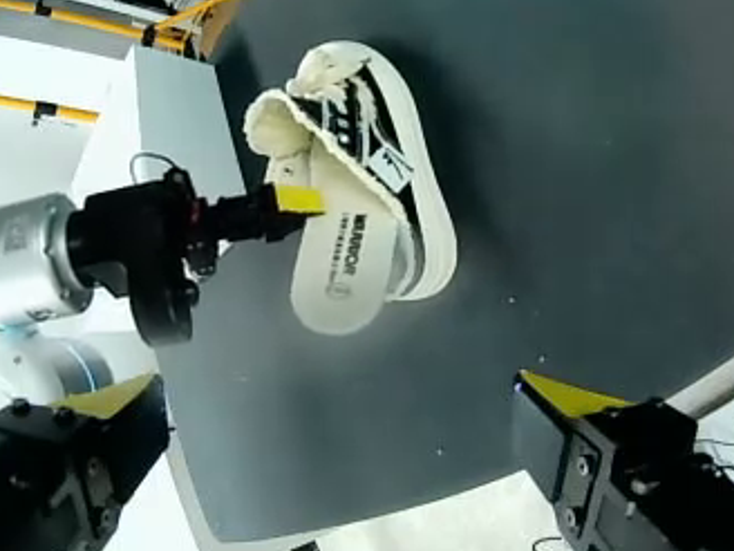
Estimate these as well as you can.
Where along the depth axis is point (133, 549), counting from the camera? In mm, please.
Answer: About 1225 millimetres.
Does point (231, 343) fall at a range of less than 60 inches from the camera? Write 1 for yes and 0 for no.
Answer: 1
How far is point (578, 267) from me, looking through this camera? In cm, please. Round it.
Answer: About 30 centimetres.
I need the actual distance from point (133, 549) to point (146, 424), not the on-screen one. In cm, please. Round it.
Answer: About 159 centimetres.
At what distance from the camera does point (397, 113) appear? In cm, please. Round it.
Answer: About 37 centimetres.
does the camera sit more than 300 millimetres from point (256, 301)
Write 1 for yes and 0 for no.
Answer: 1
